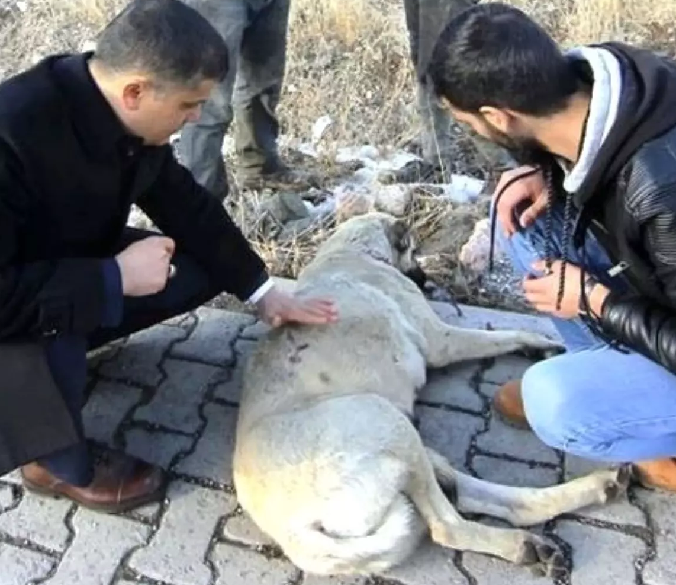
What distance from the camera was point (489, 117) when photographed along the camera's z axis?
2692 mm

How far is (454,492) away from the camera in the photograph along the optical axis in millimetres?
3243

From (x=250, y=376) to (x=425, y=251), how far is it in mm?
1429

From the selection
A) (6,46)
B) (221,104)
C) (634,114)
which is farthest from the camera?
(6,46)

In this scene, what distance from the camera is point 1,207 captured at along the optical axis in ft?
9.05

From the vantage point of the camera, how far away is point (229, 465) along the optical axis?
3471 millimetres

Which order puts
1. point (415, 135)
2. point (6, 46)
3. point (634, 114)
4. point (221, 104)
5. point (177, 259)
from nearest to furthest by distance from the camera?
point (634, 114) < point (177, 259) < point (221, 104) < point (415, 135) < point (6, 46)

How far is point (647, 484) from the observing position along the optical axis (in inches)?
128

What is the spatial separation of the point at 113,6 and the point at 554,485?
4.80 m

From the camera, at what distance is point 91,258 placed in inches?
120

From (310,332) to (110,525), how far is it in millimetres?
917

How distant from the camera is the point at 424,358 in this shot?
3808 mm

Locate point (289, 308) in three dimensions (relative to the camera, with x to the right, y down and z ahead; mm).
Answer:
(-170, 56, 3522)

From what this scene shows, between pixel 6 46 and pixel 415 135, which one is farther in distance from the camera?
pixel 6 46

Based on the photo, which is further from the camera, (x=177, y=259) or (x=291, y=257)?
(x=291, y=257)

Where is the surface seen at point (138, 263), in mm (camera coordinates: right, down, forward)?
(-591, -86, 3002)

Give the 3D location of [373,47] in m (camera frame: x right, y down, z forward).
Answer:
(0.21, -1.48, 6.13)

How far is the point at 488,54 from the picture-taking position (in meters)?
2.58

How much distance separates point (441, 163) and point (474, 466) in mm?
2059

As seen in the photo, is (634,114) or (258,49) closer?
(634,114)

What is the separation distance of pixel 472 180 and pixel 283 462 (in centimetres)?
247

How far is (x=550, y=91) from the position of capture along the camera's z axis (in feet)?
8.55

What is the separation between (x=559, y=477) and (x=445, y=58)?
1.49m
